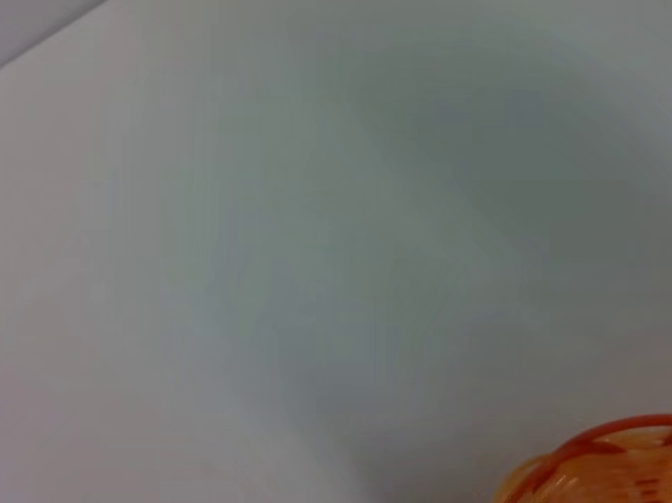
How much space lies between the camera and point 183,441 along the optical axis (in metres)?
0.257

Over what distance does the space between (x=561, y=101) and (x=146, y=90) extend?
0.167m

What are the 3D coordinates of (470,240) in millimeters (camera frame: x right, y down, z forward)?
(49, -4, 275)

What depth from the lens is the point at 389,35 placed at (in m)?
0.309

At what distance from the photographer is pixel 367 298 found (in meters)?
0.269

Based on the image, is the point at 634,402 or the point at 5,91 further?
the point at 5,91

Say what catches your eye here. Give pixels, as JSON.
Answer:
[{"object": "basket", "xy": [615, 482]}]

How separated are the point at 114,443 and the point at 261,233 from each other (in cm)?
9.2

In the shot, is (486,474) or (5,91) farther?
(5,91)

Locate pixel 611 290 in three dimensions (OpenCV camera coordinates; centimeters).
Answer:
(9.7, 1.4, 26.9)

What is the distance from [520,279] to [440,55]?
0.325 feet

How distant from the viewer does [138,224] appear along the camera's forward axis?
0.285 meters

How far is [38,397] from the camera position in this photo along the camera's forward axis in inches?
10.42

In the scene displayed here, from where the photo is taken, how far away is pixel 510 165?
28.6 cm

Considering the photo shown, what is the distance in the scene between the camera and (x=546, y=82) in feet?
0.983

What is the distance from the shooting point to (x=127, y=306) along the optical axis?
275 millimetres

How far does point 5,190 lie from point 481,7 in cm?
20.8
